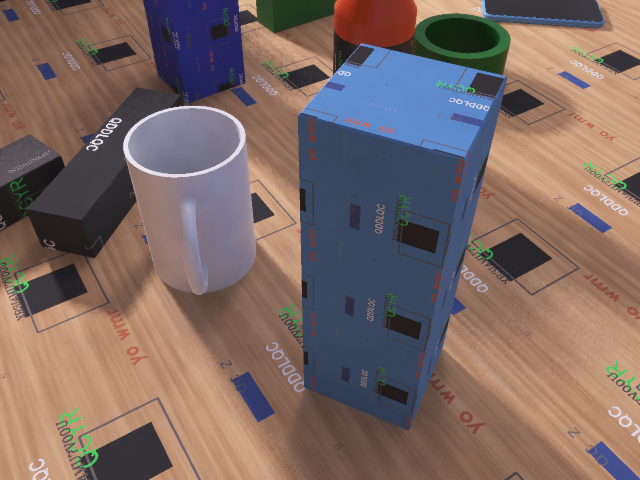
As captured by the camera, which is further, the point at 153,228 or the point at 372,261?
the point at 153,228

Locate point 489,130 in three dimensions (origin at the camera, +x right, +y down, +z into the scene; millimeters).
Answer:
(76, -49, 285)

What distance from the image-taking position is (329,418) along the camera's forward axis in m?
0.39

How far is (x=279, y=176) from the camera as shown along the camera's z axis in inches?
22.12

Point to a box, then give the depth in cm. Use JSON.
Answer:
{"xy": [95, 182], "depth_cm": 49.2}

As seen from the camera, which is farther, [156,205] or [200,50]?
[200,50]

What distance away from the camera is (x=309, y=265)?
0.33 meters

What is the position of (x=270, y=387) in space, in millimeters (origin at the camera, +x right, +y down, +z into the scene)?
(-32, 95, 409)

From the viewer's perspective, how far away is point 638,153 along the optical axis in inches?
23.16

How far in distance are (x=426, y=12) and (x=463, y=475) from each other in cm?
59.9

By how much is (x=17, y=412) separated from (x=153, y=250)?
135 millimetres

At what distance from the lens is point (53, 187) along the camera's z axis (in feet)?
1.60

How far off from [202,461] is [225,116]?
0.23m

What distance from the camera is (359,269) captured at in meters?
0.31

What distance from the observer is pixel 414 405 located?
368 millimetres

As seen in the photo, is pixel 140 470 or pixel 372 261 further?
pixel 140 470

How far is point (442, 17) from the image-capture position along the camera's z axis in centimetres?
67.7

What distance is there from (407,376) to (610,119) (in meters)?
0.41
